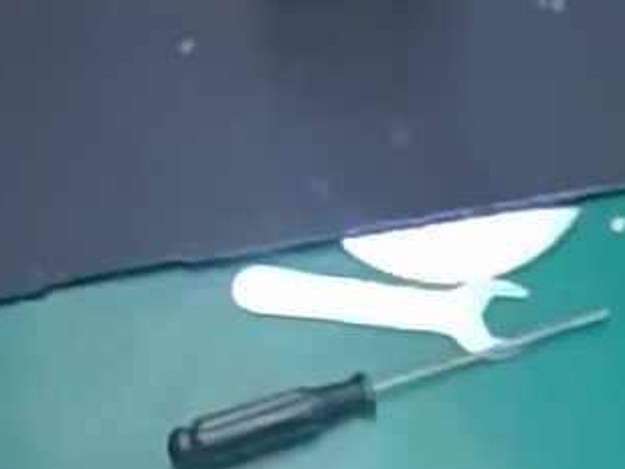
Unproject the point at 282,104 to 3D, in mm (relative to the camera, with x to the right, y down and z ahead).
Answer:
(-11, -48, 555)

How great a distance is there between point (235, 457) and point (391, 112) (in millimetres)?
164

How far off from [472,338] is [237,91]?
0.16 m

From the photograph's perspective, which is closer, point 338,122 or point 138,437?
point 138,437

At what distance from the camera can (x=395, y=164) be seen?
0.55 meters

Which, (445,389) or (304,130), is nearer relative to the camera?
(445,389)

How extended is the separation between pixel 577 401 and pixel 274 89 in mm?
177

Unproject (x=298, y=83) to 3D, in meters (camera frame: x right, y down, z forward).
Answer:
(-0.005, -0.054, 0.549)

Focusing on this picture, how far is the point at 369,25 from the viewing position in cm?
53.0

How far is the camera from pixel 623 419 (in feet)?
1.45

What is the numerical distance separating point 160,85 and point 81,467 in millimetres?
185

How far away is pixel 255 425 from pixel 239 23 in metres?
0.17

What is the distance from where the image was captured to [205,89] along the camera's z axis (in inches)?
22.15

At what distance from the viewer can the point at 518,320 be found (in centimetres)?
44.6

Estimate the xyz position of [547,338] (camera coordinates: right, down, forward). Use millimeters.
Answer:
(69, 31, 445)

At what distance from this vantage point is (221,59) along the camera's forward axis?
1.817 feet

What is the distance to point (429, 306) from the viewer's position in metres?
0.45

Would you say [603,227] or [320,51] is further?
[320,51]

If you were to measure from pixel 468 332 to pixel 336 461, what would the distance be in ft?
0.18

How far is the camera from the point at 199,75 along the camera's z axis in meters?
0.56

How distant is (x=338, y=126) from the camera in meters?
0.55
